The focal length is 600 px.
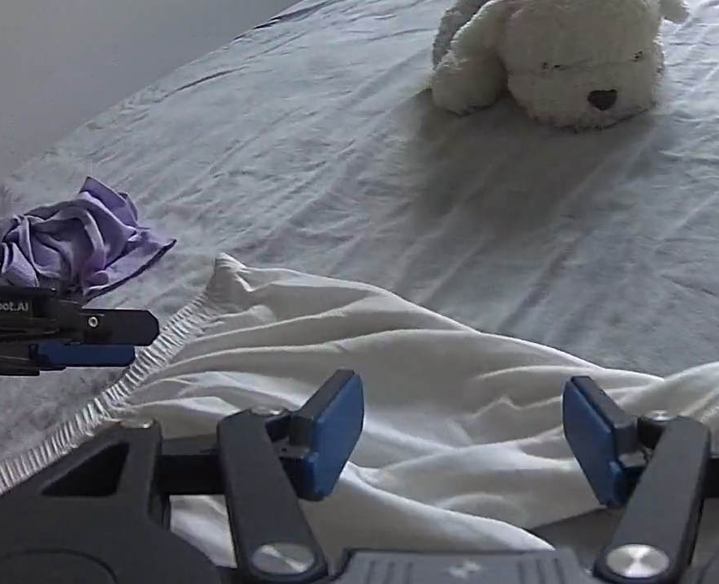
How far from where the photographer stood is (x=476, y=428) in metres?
0.24

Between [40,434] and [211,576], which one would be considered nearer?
[211,576]

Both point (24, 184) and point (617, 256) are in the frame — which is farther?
point (24, 184)

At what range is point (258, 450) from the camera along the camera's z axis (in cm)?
8.6

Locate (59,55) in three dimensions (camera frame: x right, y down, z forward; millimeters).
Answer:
(-903, -653, 1512)

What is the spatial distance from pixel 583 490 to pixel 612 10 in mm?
328

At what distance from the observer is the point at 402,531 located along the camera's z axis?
203 millimetres

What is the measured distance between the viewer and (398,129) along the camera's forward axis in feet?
1.66

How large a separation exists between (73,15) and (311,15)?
2.719 ft

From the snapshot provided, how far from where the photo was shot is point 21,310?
24.2 cm

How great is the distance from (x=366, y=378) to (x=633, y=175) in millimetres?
208

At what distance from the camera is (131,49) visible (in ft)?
5.47

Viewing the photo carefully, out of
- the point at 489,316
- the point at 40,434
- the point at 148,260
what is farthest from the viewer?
the point at 148,260

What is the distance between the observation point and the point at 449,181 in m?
0.41

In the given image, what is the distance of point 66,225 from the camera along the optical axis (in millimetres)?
491

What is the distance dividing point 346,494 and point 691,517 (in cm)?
17.2

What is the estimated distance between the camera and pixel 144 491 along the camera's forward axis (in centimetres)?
7.3

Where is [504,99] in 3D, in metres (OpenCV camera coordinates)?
(0.122, -0.166, 0.490)

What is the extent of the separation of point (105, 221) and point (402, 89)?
1.048 ft

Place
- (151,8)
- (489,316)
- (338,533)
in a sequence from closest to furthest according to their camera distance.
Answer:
(338,533)
(489,316)
(151,8)

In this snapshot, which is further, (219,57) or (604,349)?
(219,57)

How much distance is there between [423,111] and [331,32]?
22.49 inches

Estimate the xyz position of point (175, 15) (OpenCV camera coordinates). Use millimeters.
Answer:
(-622, -863, 1740)
